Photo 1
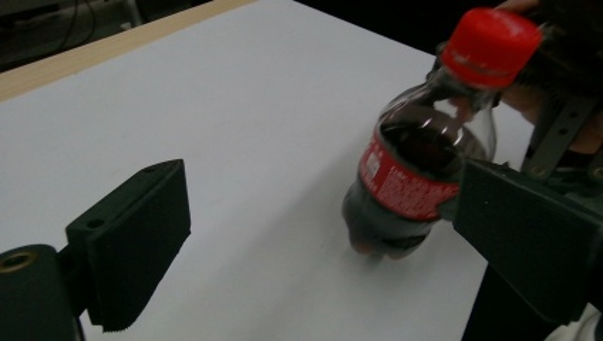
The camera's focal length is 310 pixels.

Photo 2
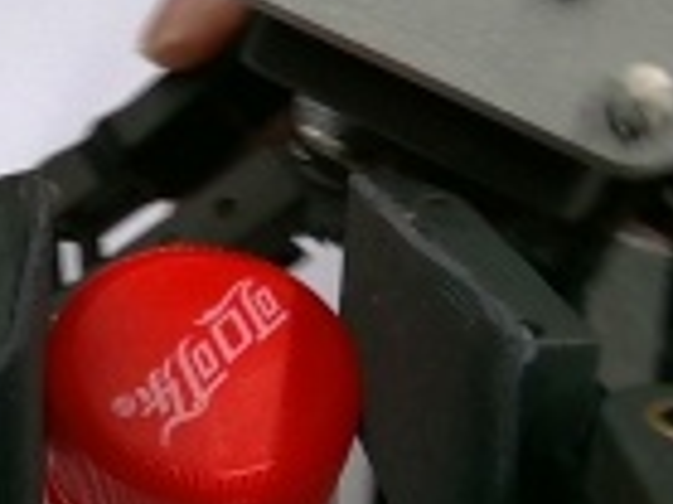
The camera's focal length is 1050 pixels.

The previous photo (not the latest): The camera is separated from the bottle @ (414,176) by 158 mm.
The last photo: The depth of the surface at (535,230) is 146 mm.
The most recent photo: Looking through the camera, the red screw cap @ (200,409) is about 104 mm away.
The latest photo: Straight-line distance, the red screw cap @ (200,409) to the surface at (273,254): 66 mm.
